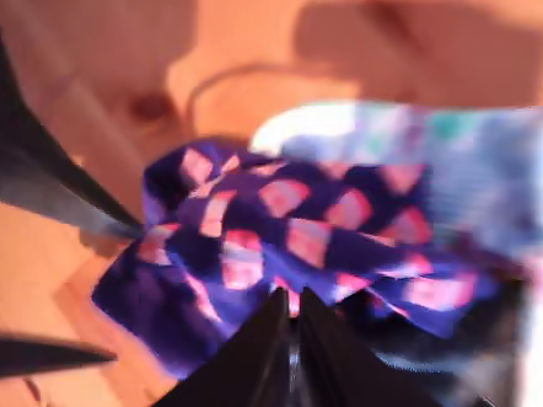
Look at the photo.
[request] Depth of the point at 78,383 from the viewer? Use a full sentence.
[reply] The distance from the camera to the point at 78,383 is 31.7 cm.
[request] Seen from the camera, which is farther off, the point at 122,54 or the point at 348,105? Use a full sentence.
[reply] Between the point at 122,54 and the point at 348,105, the one lying at greater depth is the point at 122,54.
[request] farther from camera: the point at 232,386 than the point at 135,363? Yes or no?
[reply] no
